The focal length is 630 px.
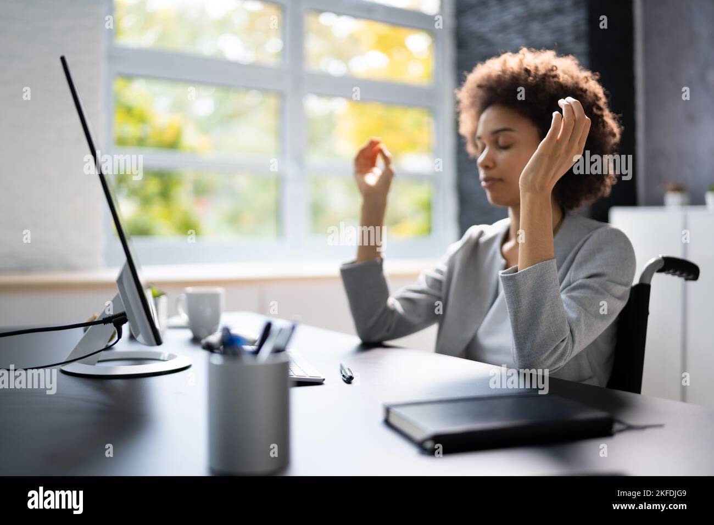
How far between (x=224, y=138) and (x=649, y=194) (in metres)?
2.52

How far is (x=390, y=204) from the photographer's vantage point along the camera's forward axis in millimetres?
4125

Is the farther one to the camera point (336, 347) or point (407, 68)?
point (407, 68)

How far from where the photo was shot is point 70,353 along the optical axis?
1218 mm

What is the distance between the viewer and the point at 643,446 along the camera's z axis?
709 millimetres

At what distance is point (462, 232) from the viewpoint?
4254 mm

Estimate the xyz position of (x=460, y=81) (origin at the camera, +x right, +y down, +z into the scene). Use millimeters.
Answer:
(687, -1204, 4207)

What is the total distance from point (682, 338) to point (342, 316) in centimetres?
160

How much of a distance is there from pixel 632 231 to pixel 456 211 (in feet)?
4.28

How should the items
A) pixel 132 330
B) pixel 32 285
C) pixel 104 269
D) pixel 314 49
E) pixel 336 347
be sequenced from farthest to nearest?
pixel 314 49, pixel 104 269, pixel 32 285, pixel 336 347, pixel 132 330

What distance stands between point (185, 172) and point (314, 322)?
1.14 m

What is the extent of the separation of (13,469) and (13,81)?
2.75 metres

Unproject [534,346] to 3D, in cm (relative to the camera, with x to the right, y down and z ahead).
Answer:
(31, 15, 111)

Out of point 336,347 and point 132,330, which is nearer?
point 132,330

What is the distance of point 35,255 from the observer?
296cm

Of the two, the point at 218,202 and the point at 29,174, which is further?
the point at 218,202

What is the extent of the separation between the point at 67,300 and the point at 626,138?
3.13 m

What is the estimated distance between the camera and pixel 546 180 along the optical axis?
45.6 inches

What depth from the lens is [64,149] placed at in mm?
2982

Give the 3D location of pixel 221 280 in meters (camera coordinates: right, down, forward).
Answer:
(-0.60, 0.08, 2.79)

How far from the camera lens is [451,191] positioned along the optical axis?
14.0 feet

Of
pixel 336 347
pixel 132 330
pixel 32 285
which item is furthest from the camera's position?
pixel 32 285

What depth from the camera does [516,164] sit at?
1538mm
